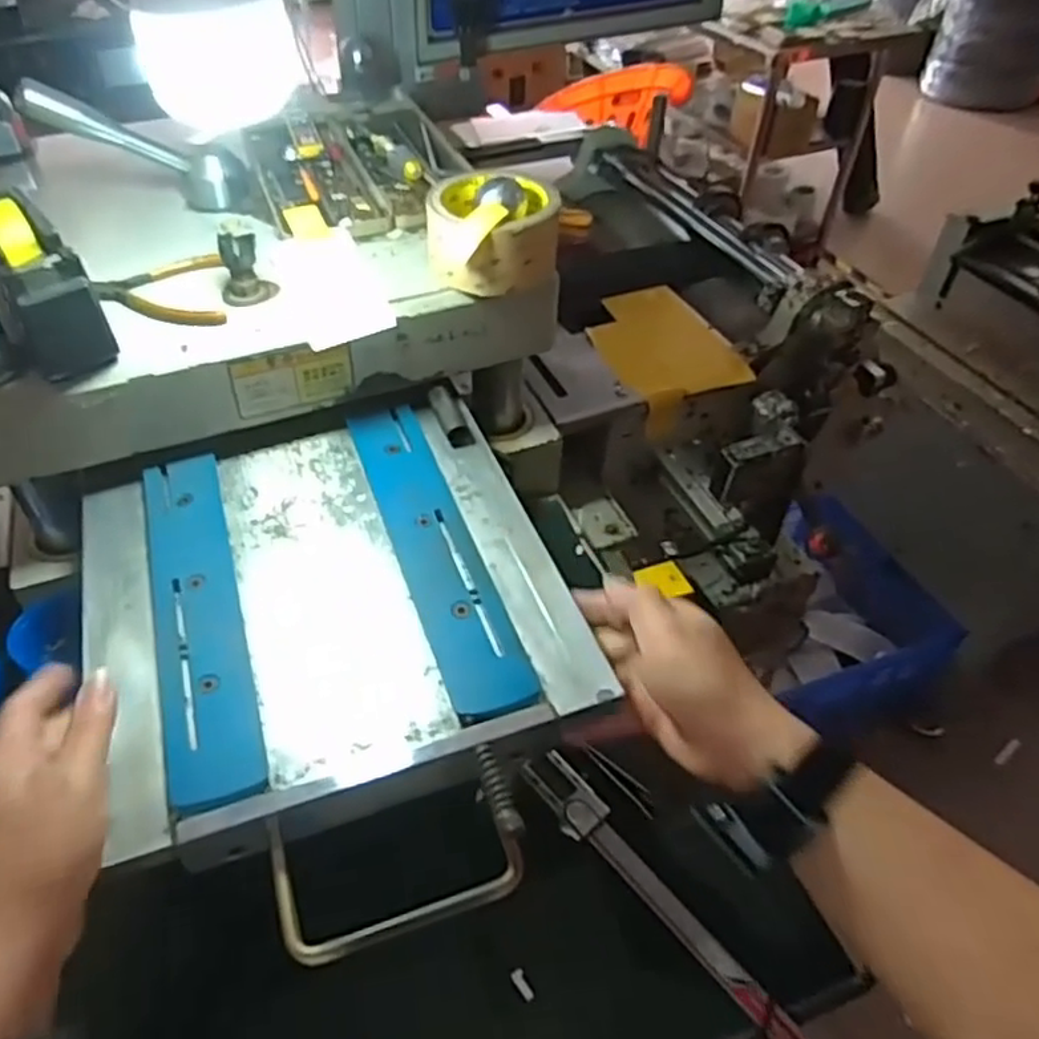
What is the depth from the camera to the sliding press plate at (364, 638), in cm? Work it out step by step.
Opposite edges: (347, 424), (347, 956)
Actual size parallel to the image plane ≈ 32.0 cm
Size in the image = 956 - 424 = 532 px
Focal length ≈ 790 px
Distance from the camera = focal length × actual size / size in the image = 790 × 32.0 / 532 = 47.5 cm
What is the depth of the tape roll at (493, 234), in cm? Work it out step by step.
Opposite edges: (426, 233), (559, 233)
Actual size parallel to the image plane ≈ 9.7 cm
Size in the image = 559 - 426 = 133 px
Distance from the camera = focal length × actual size / size in the image = 790 × 9.7 / 133 = 57.6 cm
